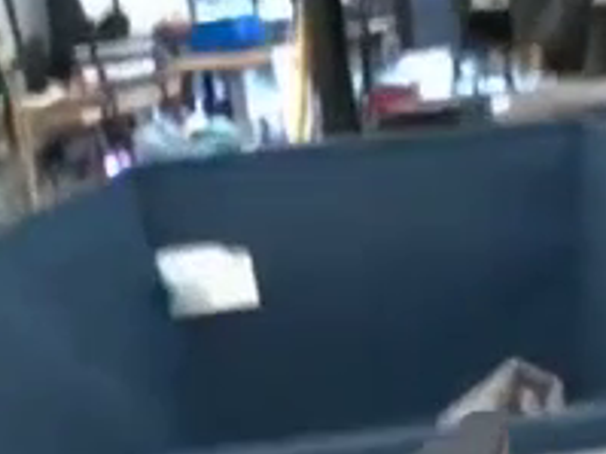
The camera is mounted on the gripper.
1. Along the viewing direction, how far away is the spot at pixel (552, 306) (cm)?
around 54.0 cm
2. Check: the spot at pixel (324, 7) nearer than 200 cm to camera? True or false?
true
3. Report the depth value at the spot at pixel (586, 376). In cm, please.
around 51.6 cm
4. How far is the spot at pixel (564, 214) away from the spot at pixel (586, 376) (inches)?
around 3.5 in
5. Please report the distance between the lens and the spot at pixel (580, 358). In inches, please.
around 20.6 in
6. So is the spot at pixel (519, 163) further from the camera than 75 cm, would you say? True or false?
false
